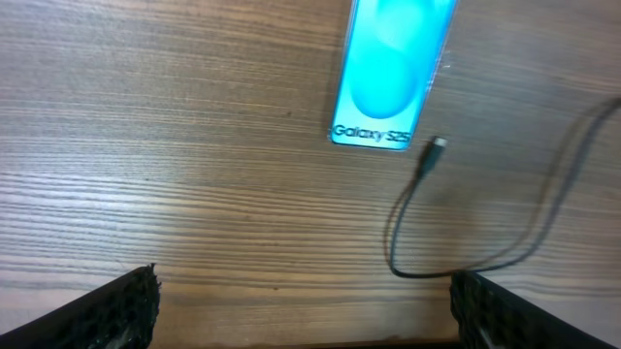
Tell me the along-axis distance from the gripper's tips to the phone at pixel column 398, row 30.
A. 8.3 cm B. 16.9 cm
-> B.
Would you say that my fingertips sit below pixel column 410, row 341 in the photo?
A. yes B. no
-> B.
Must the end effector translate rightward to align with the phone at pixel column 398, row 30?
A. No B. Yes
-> B.
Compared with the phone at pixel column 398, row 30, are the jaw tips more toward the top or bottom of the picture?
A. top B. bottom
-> B.
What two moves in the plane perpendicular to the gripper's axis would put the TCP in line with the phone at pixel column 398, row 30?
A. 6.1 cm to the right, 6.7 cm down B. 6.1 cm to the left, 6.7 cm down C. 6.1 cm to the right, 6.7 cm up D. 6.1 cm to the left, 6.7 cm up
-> C.
